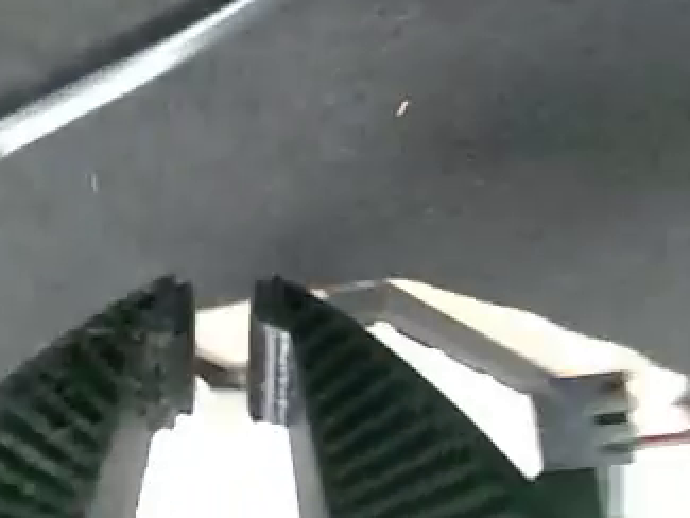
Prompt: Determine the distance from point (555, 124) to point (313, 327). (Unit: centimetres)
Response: 6 cm.

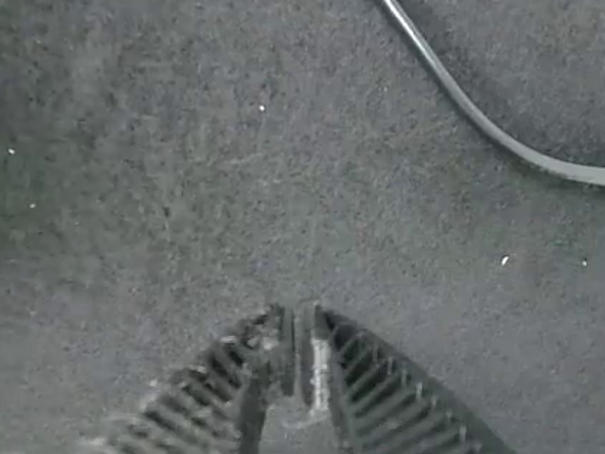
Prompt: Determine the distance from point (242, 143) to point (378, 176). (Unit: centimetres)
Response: 3 cm.

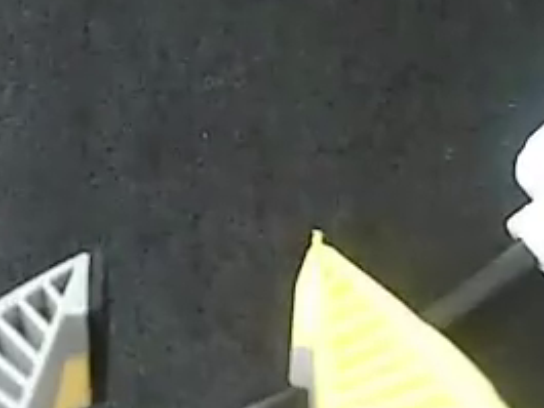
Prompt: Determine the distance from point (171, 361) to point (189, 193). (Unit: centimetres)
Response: 3 cm.

